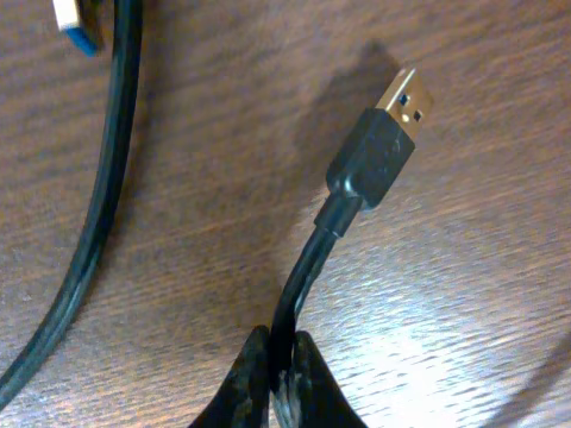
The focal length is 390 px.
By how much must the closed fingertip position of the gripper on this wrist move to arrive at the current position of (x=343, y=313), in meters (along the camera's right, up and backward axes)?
(0.016, 0.007, -0.011)

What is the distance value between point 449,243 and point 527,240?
0.023 meters

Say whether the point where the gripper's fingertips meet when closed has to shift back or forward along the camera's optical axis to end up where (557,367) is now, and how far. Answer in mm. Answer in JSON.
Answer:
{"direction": "forward", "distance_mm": 17}

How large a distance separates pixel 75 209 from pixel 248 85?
0.177 ft

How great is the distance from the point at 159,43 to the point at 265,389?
0.082m

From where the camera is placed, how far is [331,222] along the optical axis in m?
0.088

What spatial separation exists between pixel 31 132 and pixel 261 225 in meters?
0.061

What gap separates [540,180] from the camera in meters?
0.105

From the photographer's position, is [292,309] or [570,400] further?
[570,400]

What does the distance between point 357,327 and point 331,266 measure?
0.74 inches

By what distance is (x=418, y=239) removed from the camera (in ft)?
0.343

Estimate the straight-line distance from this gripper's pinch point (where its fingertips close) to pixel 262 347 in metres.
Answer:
0.016

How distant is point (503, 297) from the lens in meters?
0.108

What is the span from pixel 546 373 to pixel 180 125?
125mm

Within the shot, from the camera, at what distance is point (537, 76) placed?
101 mm

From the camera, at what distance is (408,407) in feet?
0.362

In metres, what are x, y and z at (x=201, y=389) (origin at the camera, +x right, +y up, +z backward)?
(-0.023, -0.048, -0.106)

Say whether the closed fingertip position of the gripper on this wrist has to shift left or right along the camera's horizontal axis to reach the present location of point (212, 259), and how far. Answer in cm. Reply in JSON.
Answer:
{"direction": "left", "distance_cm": 1.9}

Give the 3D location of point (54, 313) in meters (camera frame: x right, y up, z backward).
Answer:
(-0.059, -0.025, -0.097)

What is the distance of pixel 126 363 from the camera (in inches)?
4.07

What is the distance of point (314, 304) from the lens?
0.105 m

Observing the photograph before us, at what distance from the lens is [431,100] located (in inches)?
3.70

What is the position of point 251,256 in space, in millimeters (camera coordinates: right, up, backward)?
(-9, -11, -102)
